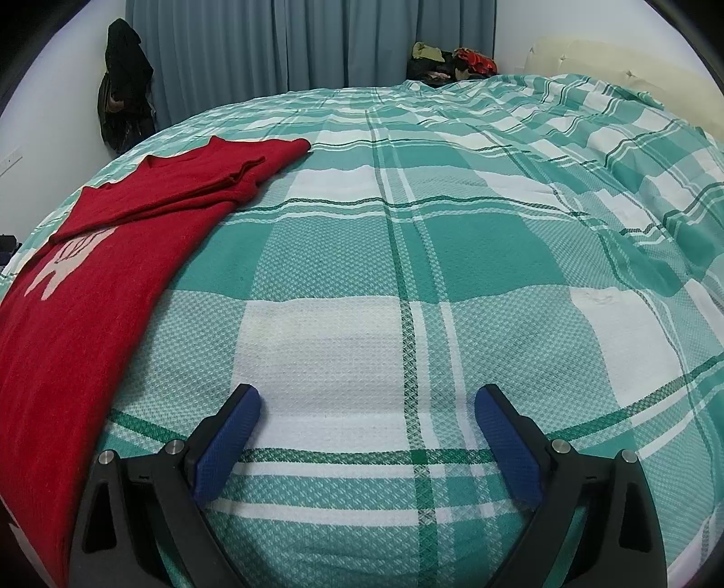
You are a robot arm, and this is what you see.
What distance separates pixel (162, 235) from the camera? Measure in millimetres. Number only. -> 141
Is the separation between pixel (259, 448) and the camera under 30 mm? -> No.
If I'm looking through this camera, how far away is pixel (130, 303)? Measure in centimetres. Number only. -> 9.9
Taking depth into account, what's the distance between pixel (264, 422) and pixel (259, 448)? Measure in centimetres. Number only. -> 1.0
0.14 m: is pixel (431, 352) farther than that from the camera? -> No.
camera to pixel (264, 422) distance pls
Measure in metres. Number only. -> 0.083
